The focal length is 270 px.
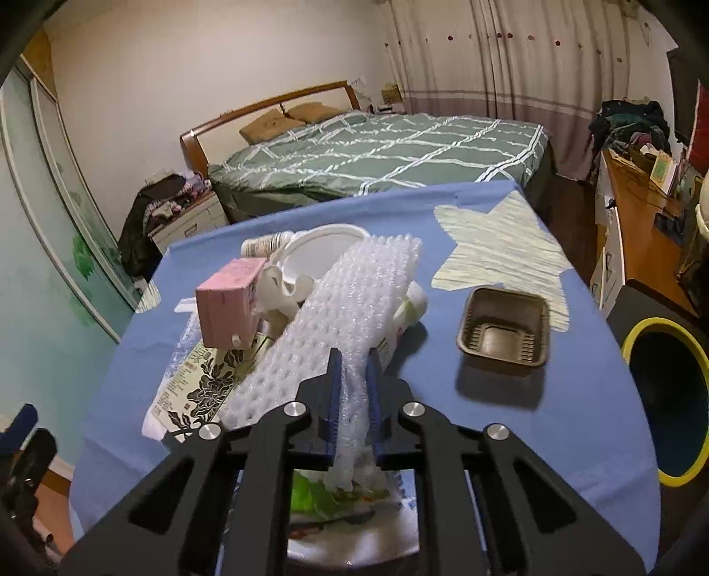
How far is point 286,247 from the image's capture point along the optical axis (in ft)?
0.893

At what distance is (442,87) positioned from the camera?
2.267 metres

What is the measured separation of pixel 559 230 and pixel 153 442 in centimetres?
215.5

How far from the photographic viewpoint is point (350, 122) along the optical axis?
2.048 m

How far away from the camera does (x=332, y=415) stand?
76 mm

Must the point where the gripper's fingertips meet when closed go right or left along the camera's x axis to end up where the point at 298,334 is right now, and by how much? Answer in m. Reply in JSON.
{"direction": "left", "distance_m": 0.029}

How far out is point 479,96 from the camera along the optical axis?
2.072 metres

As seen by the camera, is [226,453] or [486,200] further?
[486,200]

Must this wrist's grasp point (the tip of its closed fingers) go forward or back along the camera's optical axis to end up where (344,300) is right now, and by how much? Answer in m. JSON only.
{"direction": "forward", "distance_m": 0.024}

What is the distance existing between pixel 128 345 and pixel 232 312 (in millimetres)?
279

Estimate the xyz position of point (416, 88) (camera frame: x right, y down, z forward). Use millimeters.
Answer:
(750, -2343, 2474)

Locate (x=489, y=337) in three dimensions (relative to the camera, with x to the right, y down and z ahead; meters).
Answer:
(0.112, 0.039, 0.201)

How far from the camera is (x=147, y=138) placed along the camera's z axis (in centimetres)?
144.4

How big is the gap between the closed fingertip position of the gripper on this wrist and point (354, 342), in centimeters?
1.2

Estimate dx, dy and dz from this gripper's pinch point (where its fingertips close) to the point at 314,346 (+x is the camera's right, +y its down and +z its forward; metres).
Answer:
(-0.020, -0.008, 0.004)

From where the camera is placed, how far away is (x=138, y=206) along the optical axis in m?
1.416

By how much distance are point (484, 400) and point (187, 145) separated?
2391mm

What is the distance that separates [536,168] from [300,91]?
224.0cm

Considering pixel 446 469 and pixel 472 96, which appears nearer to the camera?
pixel 446 469

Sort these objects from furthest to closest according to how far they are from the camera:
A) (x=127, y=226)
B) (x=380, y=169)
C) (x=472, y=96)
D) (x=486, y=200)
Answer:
(x=472, y=96) → (x=127, y=226) → (x=380, y=169) → (x=486, y=200)

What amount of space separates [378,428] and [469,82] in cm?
320.0

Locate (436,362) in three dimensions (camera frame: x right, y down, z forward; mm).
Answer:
(65, 56, 198)

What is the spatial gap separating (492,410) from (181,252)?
0.505m

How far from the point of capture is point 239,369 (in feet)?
0.638

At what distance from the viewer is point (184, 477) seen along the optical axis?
0.157ft

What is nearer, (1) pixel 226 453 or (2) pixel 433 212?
(1) pixel 226 453

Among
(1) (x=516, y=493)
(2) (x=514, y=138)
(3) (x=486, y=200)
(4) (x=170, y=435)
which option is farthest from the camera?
(2) (x=514, y=138)
